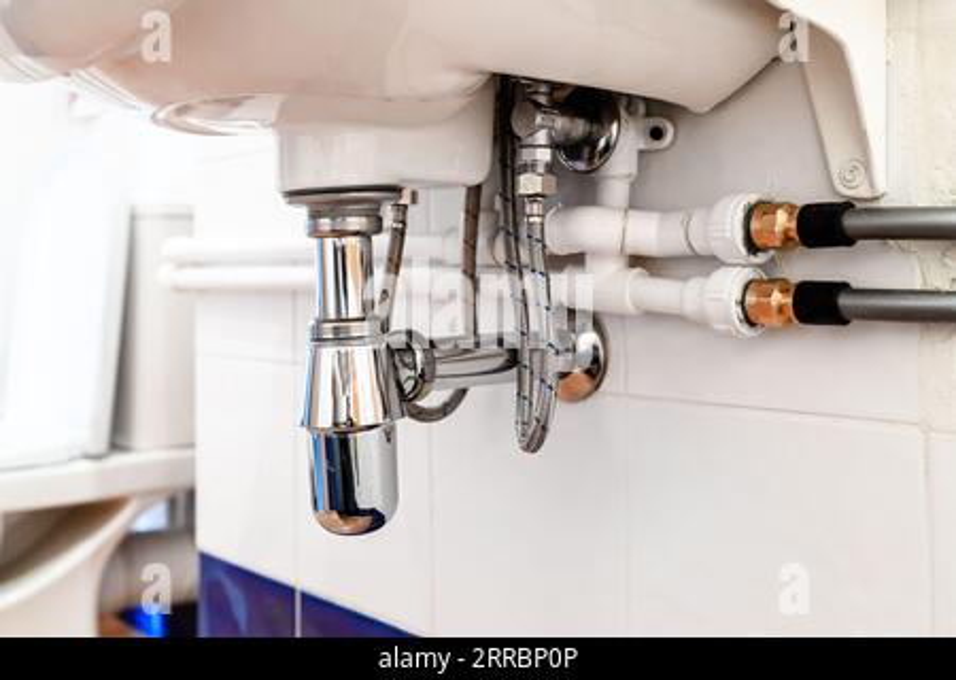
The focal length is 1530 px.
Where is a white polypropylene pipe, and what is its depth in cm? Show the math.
Pixel: (300, 251)
Endpoints: (164, 251), (483, 251)
Size in the image = 483 - 164 = 319 px
Real size ≈ 27.1 cm
Depth = focal length · real size / size in the image = 1530 · 27.1 / 319 = 130.0 cm
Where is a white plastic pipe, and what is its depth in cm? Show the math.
Pixel: (566, 287)
Endpoints: (162, 275), (740, 300)
Size in the image = √((740 - 162)² + (300 - 275)²) = 579 px
Real size ≈ 36.5 cm
Depth = focal length · real size / size in the image = 1530 · 36.5 / 579 = 96.5 cm
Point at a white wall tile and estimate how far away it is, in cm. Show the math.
Pixel: (774, 523)
Endpoints: (629, 504), (927, 542)
Size in the image = √((927 - 629)² + (542 - 504)²) = 300 px
Real size ≈ 18.8 cm
Depth = focal length · real size / size in the image = 1530 · 18.8 / 300 = 95.9 cm
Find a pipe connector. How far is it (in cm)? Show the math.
Pixel: (723, 300)
Endpoints: (687, 283), (761, 328)
Size in the image = √((761 - 687)² + (328 - 283)²) = 87 px
Real size ≈ 5.1 cm
Depth = focal length · real size / size in the image = 1530 · 5.1 / 87 = 89.7 cm
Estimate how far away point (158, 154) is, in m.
1.721
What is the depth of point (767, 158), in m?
0.942
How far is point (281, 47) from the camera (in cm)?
78.5
